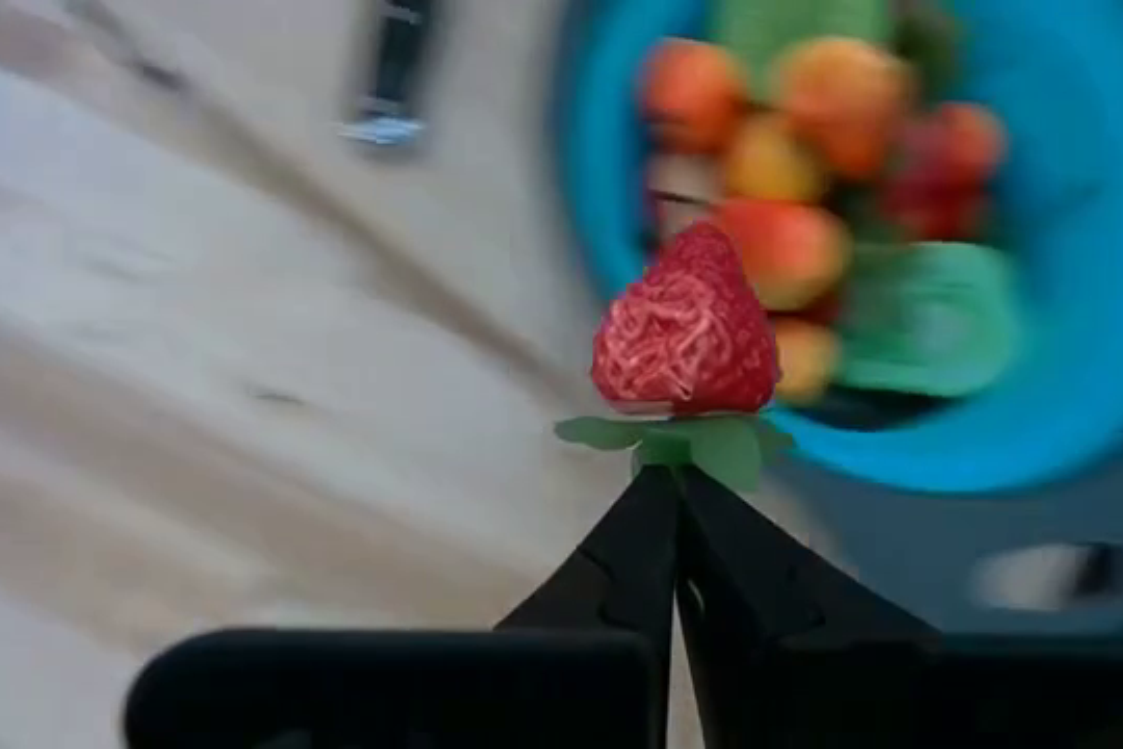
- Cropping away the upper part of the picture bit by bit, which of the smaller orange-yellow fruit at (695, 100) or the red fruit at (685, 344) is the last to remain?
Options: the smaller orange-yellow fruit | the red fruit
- the red fruit
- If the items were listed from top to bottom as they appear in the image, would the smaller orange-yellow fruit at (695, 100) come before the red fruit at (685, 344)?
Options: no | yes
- yes
